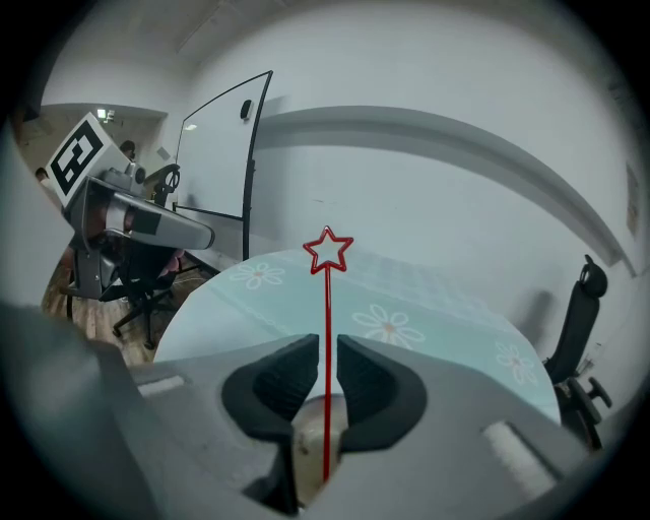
From where the picture was taken, the surface at (444, 222) is about 68.8 centimetres away.
The nearer to the camera, of the surface at (269, 230) and the surface at (339, 318), is the surface at (339, 318).
In camera coordinates, the surface at (437, 258) has a depth of 74.4 centimetres.
In this image, the depth of the surface at (207, 264) is roughly 159.0 centimetres.
How much farther the surface at (268, 272) is than the surface at (373, 324) from the camera: 14.0 centimetres.
